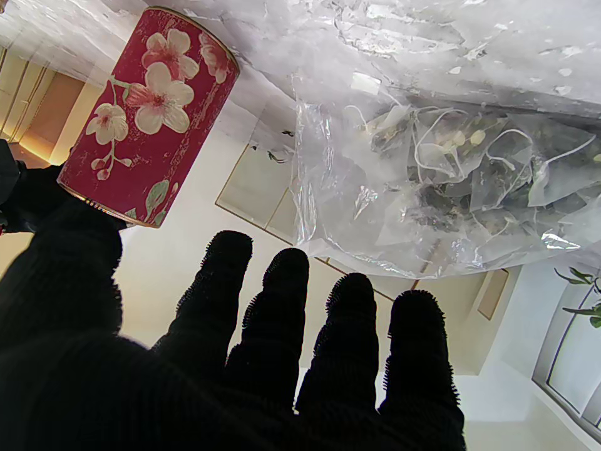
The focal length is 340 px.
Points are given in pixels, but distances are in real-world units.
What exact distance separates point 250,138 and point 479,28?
425 mm

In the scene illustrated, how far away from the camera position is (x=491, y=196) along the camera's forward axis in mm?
224

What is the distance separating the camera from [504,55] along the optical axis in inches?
7.24

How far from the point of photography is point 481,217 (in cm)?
23.3

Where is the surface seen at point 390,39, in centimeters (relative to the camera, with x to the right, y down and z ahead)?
(5.0, -10.5, 20.5)

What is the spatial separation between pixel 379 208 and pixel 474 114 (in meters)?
0.077

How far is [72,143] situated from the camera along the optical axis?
2.463ft

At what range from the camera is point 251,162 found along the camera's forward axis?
599mm

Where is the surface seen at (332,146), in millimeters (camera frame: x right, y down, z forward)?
(19, -49, 219)

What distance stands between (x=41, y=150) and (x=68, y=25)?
1.633 feet

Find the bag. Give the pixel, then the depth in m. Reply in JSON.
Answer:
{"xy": [461, 188], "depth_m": 0.233}

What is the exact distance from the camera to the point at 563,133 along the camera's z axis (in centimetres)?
20.2

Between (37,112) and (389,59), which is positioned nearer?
(389,59)

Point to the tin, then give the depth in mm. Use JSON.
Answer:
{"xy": [148, 119], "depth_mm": 270}

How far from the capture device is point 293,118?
0.383 metres

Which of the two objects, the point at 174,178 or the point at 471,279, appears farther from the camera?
the point at 471,279

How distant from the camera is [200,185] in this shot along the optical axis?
624 mm

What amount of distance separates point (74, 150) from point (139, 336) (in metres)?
0.413

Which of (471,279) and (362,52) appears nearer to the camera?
(362,52)
